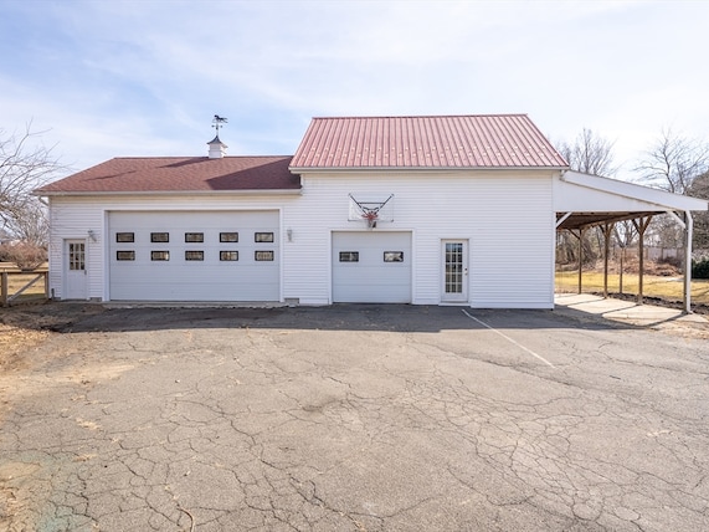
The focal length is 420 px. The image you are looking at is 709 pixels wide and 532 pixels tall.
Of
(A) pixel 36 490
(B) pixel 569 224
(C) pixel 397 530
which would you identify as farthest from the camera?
(B) pixel 569 224

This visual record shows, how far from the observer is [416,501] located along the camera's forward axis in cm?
294

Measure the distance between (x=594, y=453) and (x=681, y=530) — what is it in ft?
3.40

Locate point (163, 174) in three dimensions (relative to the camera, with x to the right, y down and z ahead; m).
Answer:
(-6.73, -3.22, 15.07)

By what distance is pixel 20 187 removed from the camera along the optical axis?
8933 mm

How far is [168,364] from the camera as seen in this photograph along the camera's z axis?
6.56 meters

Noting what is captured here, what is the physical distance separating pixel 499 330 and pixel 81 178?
47.7 feet

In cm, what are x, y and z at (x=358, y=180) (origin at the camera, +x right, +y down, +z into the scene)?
(13, -262, 1292)

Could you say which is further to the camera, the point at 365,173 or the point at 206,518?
the point at 365,173

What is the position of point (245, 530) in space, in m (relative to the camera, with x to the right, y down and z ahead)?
(-0.68, 1.65, 2.65)

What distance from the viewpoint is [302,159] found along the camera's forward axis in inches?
518

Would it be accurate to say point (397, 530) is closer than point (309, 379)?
Yes

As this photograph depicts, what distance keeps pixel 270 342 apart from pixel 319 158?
23.4ft

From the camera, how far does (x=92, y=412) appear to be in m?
4.65

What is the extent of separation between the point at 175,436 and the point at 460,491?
264 cm

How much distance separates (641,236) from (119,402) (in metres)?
15.6

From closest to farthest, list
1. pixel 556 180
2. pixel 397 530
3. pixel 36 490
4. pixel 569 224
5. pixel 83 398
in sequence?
pixel 397 530
pixel 36 490
pixel 83 398
pixel 556 180
pixel 569 224

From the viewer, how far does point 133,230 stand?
45.2 feet

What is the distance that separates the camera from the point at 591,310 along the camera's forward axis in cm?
1280

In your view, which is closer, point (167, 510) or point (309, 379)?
point (167, 510)

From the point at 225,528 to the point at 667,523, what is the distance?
285cm

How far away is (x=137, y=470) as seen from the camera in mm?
3400

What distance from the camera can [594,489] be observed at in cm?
307
